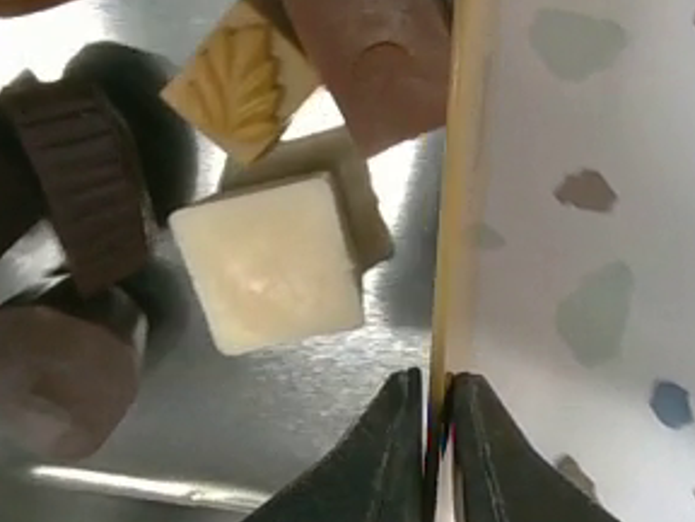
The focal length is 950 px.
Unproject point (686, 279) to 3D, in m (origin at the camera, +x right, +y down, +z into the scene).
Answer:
(0.058, 0.003, 0.157)

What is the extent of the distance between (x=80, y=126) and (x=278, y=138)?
0.112ft

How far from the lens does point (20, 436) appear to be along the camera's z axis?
184mm

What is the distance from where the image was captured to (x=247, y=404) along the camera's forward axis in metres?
0.196

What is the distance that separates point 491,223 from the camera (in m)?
0.167

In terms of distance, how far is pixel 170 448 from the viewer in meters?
0.206

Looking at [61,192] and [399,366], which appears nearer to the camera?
[61,192]

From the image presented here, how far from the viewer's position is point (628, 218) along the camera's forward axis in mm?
157

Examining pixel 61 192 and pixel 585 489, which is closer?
pixel 61 192

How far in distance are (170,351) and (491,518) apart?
117 mm

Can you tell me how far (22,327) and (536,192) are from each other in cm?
9.4

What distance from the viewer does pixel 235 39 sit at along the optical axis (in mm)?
143

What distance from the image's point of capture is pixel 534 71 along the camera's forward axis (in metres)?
0.154

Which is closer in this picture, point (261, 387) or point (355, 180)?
point (355, 180)

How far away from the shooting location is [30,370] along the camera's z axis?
178 millimetres

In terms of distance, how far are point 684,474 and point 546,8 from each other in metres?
0.089

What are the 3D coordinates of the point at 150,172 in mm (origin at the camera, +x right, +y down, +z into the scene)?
(-36, -16, 181)

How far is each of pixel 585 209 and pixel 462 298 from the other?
0.026m

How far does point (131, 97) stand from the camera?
17.5cm

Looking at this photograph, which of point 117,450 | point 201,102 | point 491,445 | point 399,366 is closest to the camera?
point 491,445

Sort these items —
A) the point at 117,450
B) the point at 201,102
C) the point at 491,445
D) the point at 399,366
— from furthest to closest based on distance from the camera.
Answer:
the point at 117,450
the point at 399,366
the point at 201,102
the point at 491,445

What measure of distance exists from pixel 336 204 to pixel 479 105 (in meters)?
0.029

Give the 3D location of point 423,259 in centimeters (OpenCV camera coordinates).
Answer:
(1.4, 0.0, 17.3)
